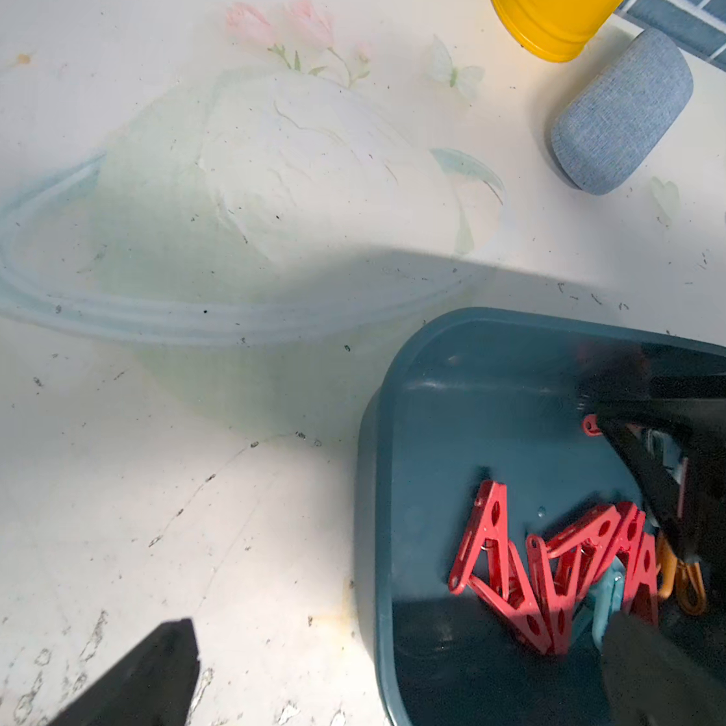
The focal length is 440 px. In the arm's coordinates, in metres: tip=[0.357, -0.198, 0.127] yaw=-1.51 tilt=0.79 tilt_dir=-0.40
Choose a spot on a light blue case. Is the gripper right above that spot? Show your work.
Light blue case: at (613, 124)
Spot straight below the gripper: (295, 549)
Offset right in the picture ≈ 0.188 m
Offset up in the picture ≈ 0.240 m
Picture right, in the arm's axes = (cos(yaw), sin(yaw)) = (cos(-1.51), sin(-1.51)) = (0.061, -0.998)
Picture up, in the arm's axes = (-sin(yaw), cos(yaw)) = (0.998, 0.061)
Move = offset right * picture right + offset up * picture up = 0.188 * (0.061, -0.998) + 0.240 * (0.998, 0.061) = (0.251, -0.173) m
Goal = tip + move = (0.357, -0.198) + (0.251, -0.173) = (0.608, -0.371) m
Distance to move = sqrt(0.251^2 + (-0.173)^2) = 0.305 m
Lined up (within 0.02 m)? 0.305 >= 0.02, so no
